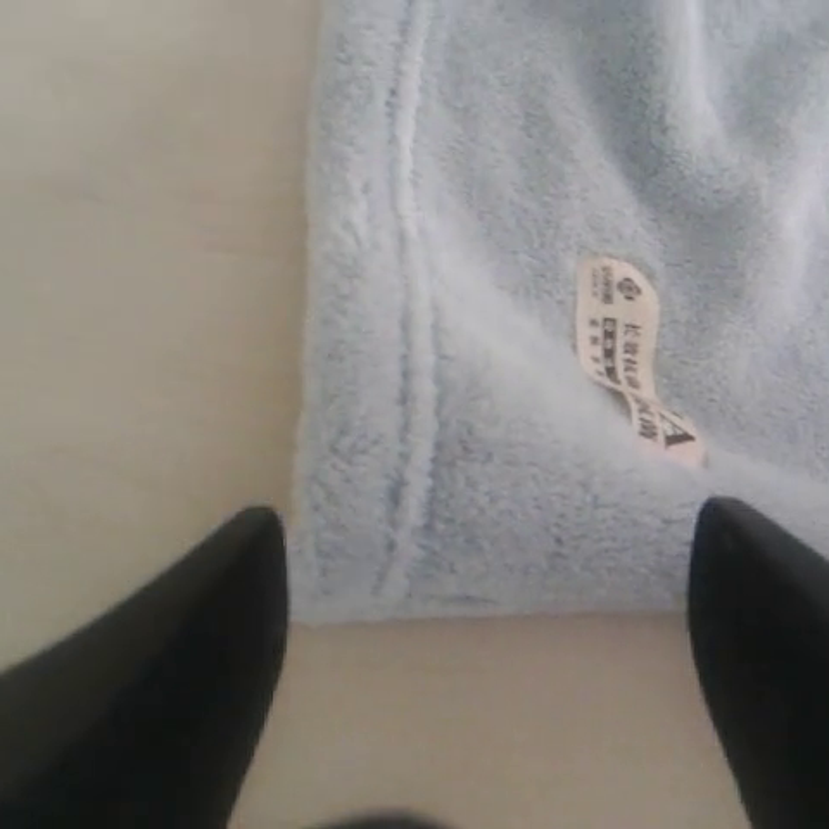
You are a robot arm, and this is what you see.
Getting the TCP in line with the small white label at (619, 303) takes 2.8cm right and 1.8cm up.
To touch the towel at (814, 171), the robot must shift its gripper 8.3cm right, 4.3cm up and 12.8cm forward.
